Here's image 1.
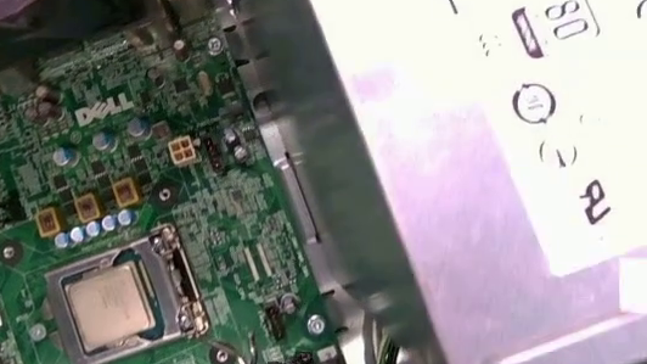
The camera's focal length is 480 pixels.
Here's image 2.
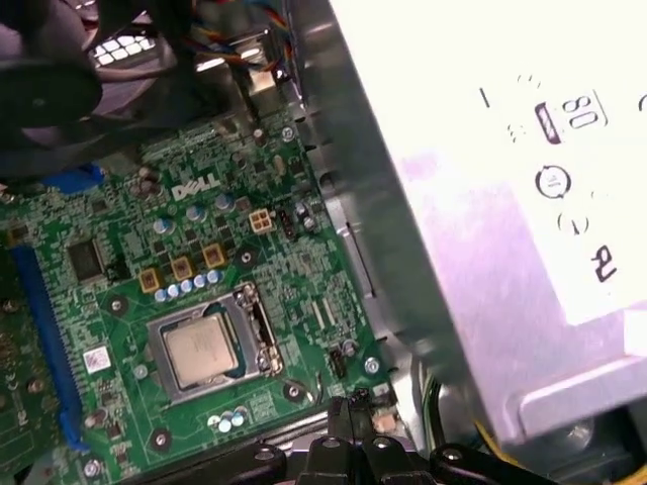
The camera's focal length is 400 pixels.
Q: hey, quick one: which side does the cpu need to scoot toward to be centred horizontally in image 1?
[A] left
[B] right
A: [B]
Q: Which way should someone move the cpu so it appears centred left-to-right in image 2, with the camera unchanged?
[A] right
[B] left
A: [A]
